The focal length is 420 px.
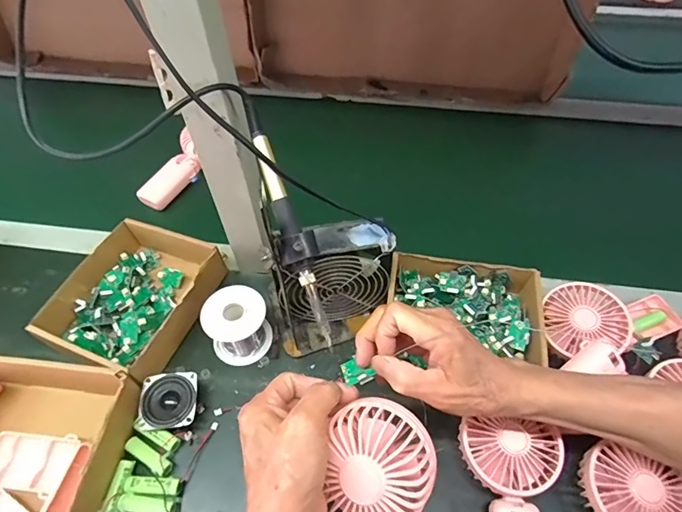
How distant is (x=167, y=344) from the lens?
1.481 feet

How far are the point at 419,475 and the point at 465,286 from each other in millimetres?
240

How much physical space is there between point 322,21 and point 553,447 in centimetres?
72.3

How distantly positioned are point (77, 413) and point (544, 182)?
2.673 ft

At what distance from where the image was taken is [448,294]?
1.588 ft

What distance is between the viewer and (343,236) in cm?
41.9

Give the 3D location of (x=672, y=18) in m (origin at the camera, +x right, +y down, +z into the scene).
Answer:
(0.686, -0.490, 0.852)

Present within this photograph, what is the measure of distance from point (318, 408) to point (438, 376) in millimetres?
91

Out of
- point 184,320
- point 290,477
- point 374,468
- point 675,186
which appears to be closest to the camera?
point 290,477

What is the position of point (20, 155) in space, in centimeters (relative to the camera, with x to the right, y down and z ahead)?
(-53.7, -16.8, 72.6)

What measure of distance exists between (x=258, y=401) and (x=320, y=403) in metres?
0.047

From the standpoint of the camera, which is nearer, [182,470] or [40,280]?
[182,470]

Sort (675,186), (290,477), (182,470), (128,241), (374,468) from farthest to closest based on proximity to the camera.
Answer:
(675,186) → (128,241) → (182,470) → (374,468) → (290,477)

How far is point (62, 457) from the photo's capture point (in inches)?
16.01

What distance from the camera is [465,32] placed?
0.748 meters

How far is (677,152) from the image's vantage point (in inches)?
27.18

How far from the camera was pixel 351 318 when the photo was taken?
19.23 inches

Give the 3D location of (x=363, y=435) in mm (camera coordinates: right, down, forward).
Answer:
(16, 127, 300)

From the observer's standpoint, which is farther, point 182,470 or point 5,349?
point 5,349

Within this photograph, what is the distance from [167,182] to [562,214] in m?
0.717

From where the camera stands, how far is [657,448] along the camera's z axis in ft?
1.052

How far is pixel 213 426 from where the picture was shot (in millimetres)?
429

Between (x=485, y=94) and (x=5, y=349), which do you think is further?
(x=485, y=94)
